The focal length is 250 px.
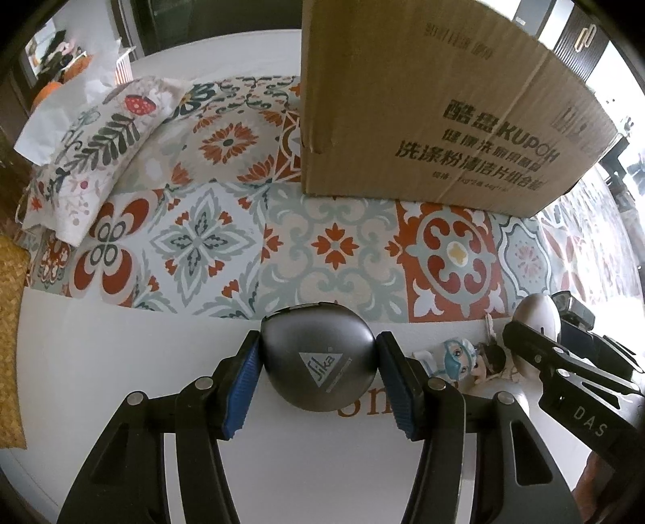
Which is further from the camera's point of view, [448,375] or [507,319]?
[507,319]

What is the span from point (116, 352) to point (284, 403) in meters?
0.122

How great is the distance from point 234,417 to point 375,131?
13.6 centimetres

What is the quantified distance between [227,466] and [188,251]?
141 mm

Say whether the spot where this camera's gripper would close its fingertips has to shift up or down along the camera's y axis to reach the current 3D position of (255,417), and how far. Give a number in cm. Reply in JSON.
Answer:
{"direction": "down", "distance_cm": 4.7}

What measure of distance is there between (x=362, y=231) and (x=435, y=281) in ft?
0.199

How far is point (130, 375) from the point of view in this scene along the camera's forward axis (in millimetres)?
119

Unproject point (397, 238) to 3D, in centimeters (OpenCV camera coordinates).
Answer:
(5.3, -2.4, 16.4)

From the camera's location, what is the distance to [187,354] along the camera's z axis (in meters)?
0.129

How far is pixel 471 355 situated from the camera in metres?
0.114

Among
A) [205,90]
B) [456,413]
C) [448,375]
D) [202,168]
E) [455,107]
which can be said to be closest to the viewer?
[456,413]

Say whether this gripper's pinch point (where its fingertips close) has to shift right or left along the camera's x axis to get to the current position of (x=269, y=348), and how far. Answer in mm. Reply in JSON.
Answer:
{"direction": "left", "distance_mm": 22}

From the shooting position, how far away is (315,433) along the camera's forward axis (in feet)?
0.393

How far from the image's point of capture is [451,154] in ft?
0.387

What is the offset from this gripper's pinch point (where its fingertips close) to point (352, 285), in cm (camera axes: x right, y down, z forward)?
(2.0, -2.8, 2.0)

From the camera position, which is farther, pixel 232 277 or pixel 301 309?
pixel 232 277

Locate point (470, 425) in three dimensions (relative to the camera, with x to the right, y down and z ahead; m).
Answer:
(0.050, 0.051, 0.060)

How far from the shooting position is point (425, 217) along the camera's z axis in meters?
0.172

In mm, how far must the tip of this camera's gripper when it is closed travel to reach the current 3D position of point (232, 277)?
65

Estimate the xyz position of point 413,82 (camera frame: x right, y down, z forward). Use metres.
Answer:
(0.039, -0.080, 0.075)

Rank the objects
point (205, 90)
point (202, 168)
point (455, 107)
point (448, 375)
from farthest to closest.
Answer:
point (205, 90), point (202, 168), point (448, 375), point (455, 107)

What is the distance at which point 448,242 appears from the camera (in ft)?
0.547

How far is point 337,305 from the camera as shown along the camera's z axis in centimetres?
11.4

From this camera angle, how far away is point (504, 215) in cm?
18.3

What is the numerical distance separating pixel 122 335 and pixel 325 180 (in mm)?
172

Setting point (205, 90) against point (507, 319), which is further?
point (205, 90)

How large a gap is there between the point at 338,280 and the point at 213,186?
11.7cm
